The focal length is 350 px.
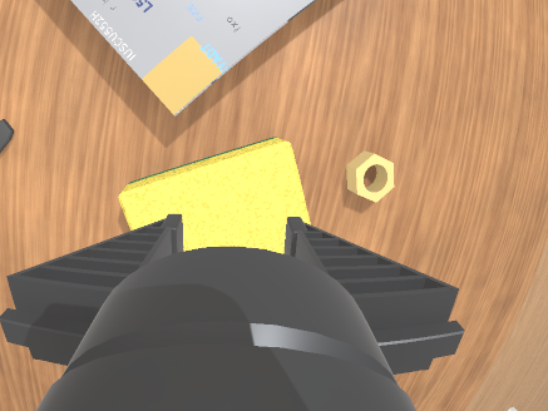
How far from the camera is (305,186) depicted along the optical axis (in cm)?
25.7

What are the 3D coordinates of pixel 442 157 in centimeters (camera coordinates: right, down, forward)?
(14.7, -4.0, 28.1)

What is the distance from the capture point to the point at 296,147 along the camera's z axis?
247mm

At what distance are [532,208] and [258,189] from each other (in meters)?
0.335

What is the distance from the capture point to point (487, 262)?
1.094 feet

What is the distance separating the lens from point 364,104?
0.250 metres

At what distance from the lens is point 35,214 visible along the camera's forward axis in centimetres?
21.5

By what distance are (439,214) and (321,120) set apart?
14.5 centimetres

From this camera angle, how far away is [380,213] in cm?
28.0

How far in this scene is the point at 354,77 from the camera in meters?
0.243

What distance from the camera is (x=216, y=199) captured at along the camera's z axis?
210 millimetres

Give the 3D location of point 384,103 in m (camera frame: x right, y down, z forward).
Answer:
(0.087, -0.077, 0.254)
